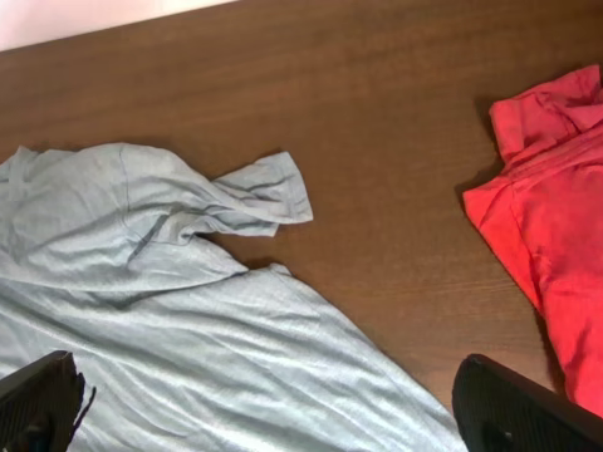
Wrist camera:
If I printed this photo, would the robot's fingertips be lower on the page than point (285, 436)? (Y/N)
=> N.
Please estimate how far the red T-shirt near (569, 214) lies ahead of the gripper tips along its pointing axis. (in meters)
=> 0.256 meters.
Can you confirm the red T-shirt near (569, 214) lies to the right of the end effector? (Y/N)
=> Y.
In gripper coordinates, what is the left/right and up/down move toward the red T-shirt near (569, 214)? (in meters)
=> Right by 0.264 meters, down by 0.067 meters.
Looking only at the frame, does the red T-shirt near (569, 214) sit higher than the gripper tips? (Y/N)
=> Y.
